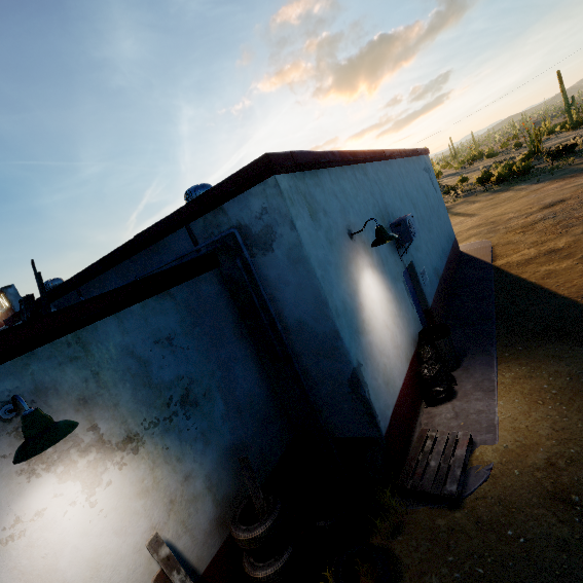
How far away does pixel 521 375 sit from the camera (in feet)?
19.8

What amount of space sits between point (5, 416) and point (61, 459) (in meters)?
0.62

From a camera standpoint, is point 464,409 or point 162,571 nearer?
point 162,571

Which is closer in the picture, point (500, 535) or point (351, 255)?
point (500, 535)

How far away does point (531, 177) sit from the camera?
28.5 meters

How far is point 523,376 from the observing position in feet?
19.7

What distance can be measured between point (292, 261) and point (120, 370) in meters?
2.45

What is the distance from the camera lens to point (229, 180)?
14.6ft

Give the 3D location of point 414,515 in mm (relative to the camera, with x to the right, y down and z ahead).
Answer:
(1639, 2971, 4377)

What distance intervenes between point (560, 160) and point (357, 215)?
3334 centimetres

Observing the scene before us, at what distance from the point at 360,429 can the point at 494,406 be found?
2482 mm

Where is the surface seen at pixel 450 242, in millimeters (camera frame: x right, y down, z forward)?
(6870, -2151, 14073)

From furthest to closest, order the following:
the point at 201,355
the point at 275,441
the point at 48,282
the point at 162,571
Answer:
the point at 48,282 → the point at 275,441 → the point at 201,355 → the point at 162,571

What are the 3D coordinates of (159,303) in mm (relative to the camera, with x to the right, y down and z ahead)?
(-1705, 153, 4288)

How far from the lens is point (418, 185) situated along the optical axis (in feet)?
37.7

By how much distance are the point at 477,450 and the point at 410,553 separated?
182 cm

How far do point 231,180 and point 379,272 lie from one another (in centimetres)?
338

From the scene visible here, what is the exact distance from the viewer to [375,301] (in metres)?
5.86

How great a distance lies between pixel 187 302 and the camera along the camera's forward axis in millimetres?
4632

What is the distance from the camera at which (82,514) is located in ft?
10.3

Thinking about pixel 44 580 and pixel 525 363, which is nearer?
pixel 44 580

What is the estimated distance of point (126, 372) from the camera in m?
3.77

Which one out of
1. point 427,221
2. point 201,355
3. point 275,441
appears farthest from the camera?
point 427,221
